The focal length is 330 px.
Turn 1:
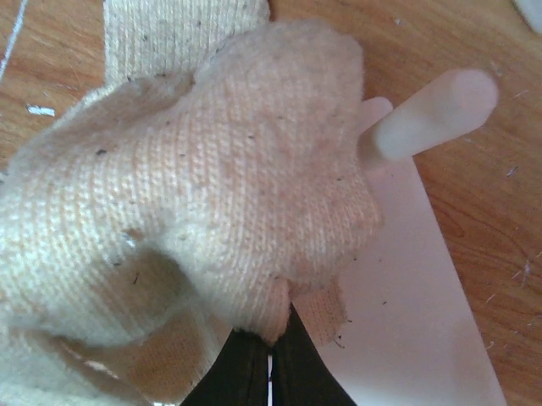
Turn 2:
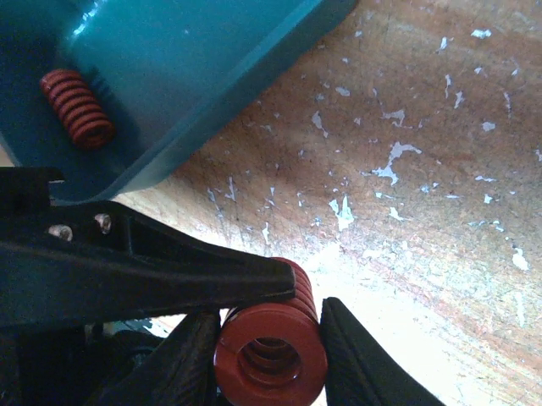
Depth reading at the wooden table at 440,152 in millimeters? 185mm
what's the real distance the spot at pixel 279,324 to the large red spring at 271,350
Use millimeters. 17mm
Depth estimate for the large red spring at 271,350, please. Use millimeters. 98mm
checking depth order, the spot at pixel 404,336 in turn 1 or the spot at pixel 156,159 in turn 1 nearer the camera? the spot at pixel 156,159 in turn 1
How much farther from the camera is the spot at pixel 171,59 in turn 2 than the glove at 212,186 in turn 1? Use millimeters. 156mm
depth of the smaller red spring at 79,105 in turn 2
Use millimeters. 226mm
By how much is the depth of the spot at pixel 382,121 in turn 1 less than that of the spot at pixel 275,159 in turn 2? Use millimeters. 123mm
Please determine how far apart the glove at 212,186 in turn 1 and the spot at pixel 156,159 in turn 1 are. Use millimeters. 14mm
